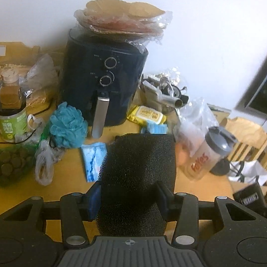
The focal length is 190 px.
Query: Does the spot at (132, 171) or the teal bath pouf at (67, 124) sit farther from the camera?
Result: The teal bath pouf at (67, 124).
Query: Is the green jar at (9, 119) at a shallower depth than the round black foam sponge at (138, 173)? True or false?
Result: False.
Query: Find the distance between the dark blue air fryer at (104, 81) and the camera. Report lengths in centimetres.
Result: 46.4 centimetres.
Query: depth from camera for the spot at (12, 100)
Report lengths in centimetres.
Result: 36.5 centimetres.
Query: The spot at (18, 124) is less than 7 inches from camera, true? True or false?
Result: False.
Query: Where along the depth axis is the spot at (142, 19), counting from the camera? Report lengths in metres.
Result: 0.376 metres.
